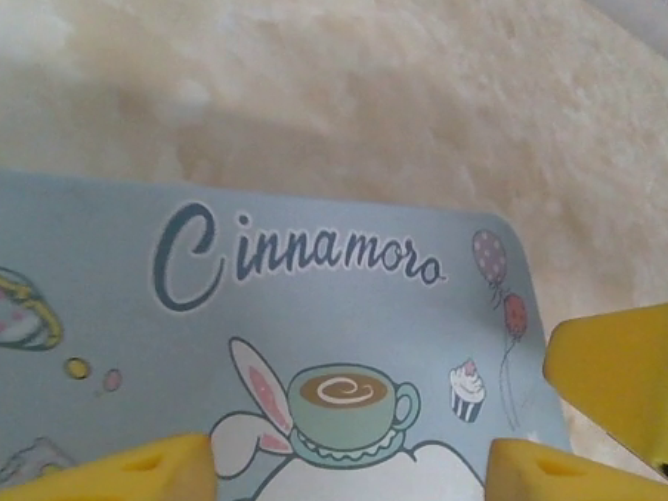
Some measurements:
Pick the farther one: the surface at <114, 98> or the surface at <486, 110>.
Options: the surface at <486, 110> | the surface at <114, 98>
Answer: the surface at <486, 110>
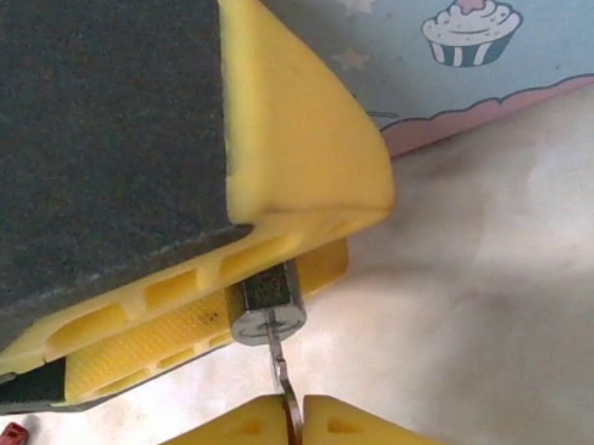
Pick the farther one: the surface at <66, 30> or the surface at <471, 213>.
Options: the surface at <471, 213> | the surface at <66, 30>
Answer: the surface at <471, 213>
